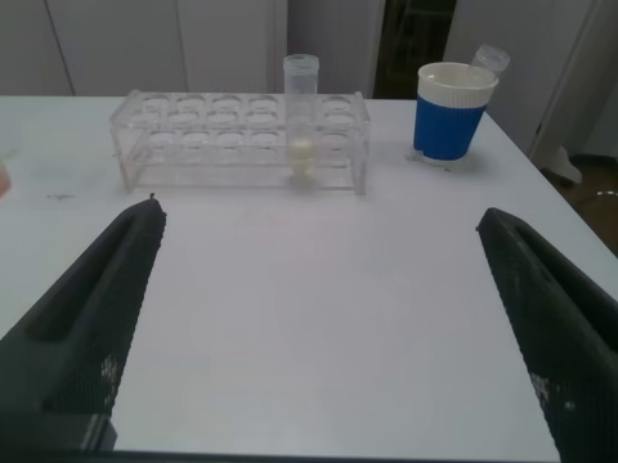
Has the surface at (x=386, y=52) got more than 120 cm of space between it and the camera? yes
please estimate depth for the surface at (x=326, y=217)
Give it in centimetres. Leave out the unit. 38.4
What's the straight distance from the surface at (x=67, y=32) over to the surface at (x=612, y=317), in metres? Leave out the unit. 1.553
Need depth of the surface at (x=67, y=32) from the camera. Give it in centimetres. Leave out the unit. 125.0
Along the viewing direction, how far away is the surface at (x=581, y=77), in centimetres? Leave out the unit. 151.5
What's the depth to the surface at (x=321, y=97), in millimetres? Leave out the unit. 426
